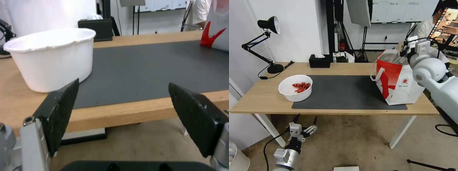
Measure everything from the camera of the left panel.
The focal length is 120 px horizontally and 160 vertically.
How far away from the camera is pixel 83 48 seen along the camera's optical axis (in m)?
0.29

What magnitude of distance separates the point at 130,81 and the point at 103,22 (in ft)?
1.49

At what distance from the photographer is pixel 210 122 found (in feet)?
0.24

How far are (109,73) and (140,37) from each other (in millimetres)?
466

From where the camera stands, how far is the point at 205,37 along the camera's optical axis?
538 millimetres

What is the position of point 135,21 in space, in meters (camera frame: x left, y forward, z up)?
(-0.517, 2.850, 1.179)

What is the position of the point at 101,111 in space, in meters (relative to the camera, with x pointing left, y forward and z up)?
(0.026, 0.245, -0.041)

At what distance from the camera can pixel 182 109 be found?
10.0cm

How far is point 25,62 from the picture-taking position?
25.4cm

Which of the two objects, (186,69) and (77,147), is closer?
(186,69)

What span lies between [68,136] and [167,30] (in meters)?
3.12

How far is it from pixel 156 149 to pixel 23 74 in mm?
1074

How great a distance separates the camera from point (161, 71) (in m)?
0.36

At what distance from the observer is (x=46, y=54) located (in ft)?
0.80

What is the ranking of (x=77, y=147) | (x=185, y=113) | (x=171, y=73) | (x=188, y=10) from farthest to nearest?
(x=188, y=10), (x=77, y=147), (x=171, y=73), (x=185, y=113)

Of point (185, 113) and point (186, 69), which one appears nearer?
point (185, 113)

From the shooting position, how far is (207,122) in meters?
0.07

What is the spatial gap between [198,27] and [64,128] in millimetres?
2378

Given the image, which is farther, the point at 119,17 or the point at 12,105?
the point at 119,17

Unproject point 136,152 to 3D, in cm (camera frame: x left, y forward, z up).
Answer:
(-19.7, 103.3, -45.3)

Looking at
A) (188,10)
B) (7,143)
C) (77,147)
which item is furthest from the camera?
(188,10)

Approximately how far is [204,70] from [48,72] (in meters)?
0.44

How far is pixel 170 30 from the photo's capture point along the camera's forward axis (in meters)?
3.12
